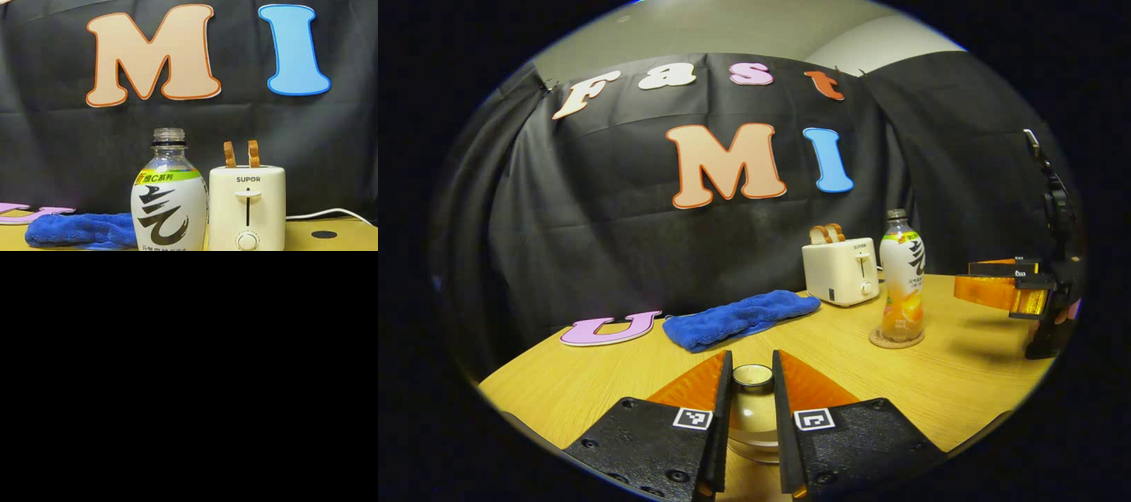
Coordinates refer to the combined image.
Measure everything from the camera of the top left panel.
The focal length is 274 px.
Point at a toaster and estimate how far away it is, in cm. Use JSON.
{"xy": [247, 211], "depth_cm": 42.0}
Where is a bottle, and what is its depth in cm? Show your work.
Location: (169, 233)
Edge pixels: (135, 230), (205, 230)
Span in the image = 205 - 135 = 70 px
Actual span ≈ 5.6 cm
Depth = focal length · actual span / span in the image = 274 · 5.6 / 70 = 21.9 cm
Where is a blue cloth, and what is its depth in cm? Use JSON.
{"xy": [80, 230], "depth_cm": 46.7}
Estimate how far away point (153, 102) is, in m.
0.734
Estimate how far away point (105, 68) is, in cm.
74.7
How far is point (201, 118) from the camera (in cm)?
71.4
